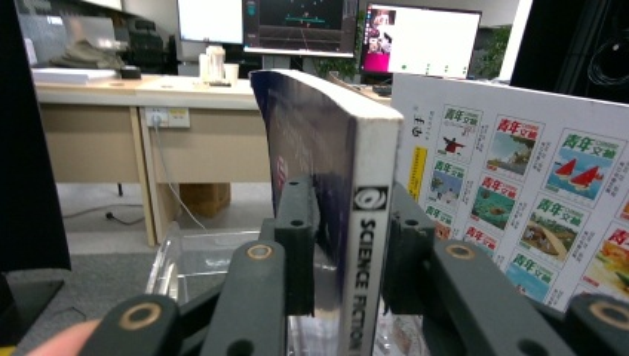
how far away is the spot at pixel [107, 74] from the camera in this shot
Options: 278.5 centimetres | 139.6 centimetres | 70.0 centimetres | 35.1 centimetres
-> 139.6 centimetres
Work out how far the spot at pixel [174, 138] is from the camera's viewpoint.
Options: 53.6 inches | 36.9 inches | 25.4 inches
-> 53.6 inches
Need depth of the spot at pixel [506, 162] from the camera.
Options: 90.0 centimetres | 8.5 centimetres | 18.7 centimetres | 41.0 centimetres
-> 18.7 centimetres
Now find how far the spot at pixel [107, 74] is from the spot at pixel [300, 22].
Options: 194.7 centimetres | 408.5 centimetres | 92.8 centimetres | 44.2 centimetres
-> 92.8 centimetres
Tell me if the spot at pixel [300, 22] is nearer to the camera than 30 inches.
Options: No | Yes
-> No
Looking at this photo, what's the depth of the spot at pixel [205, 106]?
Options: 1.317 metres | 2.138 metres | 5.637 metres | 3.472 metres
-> 1.317 metres
